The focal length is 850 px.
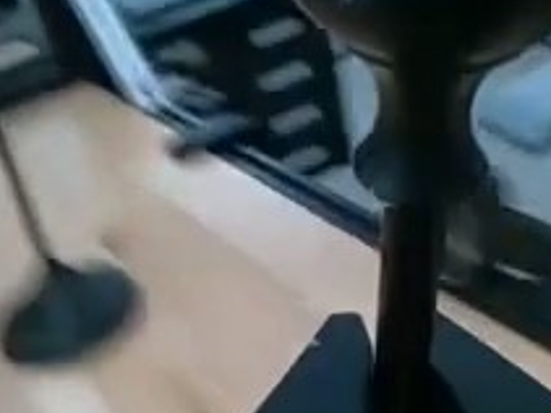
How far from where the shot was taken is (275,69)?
79.4cm

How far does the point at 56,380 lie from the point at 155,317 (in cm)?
5.2

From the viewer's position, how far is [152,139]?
0.570 m

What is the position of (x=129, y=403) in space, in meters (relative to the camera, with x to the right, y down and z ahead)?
(-0.058, 0.079, 0.342)

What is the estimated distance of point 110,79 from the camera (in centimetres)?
68.9

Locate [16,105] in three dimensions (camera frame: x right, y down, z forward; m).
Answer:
(-0.210, -0.082, 0.693)

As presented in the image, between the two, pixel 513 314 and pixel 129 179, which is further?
pixel 129 179

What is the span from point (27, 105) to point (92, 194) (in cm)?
20.7

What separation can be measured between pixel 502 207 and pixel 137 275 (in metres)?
0.186

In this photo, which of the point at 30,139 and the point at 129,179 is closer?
the point at 129,179

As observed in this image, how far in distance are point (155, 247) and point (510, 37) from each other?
15.09 inches

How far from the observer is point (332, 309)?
1.206 ft

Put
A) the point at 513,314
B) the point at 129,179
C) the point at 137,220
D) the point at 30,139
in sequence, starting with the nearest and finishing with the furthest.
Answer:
the point at 513,314, the point at 137,220, the point at 129,179, the point at 30,139

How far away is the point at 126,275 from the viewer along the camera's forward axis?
412 millimetres

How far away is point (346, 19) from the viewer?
0.075 m

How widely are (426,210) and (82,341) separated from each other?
12.51 inches

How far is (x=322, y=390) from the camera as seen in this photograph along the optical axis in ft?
0.267

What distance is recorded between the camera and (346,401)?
0.258 feet

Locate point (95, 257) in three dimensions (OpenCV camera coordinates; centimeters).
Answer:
(-9.5, 2.7, 45.0)

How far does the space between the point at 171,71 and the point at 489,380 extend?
67.3 centimetres

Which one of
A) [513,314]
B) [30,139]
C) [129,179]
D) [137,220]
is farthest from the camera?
[30,139]

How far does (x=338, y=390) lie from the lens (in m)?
0.081

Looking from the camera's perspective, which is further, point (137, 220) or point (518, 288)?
point (137, 220)
